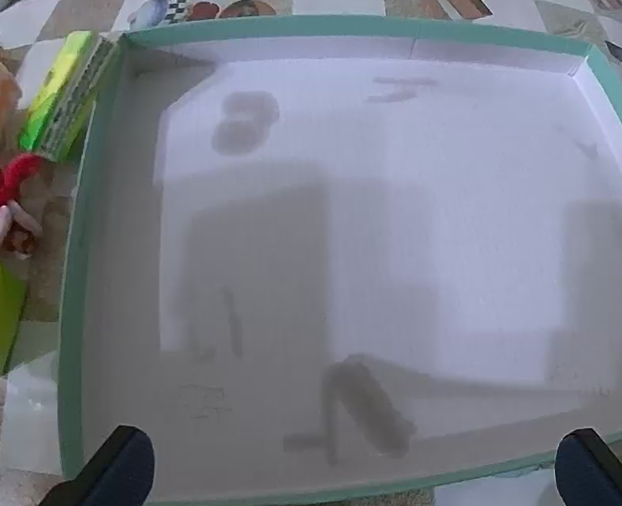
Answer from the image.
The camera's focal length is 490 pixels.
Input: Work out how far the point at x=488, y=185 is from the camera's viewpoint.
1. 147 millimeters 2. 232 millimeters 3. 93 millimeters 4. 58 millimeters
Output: 2
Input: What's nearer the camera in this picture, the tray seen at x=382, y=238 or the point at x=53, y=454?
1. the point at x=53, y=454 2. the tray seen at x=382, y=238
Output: 1
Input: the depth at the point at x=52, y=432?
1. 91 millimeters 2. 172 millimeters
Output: 2
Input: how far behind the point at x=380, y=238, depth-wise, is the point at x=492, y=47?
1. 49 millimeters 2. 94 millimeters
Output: 1
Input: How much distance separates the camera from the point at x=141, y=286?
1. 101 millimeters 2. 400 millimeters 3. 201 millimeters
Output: 3
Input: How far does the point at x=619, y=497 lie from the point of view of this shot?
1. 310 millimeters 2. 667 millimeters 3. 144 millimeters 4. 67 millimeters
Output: 4
